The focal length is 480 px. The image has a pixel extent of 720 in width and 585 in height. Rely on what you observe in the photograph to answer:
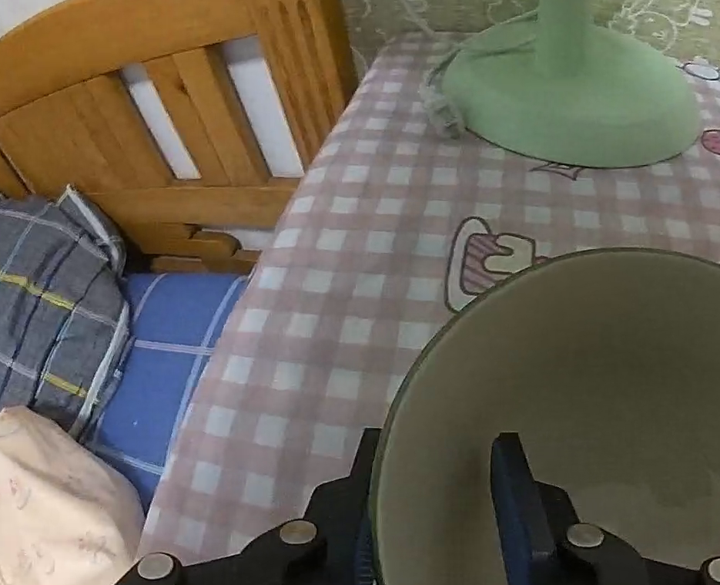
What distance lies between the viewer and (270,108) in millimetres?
478

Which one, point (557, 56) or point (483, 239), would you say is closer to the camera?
point (483, 239)

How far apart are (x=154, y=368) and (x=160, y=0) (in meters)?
0.441

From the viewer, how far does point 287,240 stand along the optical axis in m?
0.236

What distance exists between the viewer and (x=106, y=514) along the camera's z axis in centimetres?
38.9

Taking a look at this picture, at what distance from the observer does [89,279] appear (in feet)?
2.048

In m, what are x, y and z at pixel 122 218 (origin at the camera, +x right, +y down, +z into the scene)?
(-0.400, -0.125, 0.713)

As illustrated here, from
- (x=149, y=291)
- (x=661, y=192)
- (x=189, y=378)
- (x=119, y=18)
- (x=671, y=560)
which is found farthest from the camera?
(x=149, y=291)

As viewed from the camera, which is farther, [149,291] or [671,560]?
[149,291]

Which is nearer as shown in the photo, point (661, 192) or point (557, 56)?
point (661, 192)

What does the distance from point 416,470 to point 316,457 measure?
81 millimetres

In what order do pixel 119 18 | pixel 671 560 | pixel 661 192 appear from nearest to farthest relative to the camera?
pixel 671 560 < pixel 661 192 < pixel 119 18

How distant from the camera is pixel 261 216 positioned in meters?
0.611

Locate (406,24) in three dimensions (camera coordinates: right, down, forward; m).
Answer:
(0.033, -0.237, 0.369)

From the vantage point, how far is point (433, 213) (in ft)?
0.744

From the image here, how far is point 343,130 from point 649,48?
0.229 metres

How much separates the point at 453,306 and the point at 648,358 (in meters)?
0.090

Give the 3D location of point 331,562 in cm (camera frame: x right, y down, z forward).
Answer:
(-0.6, 4.6, 7.2)

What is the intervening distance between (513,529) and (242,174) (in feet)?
1.786

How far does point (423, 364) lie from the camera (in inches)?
3.91

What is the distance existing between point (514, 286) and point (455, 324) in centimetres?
1.7

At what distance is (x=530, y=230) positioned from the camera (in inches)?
8.22

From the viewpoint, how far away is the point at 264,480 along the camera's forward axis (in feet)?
0.544
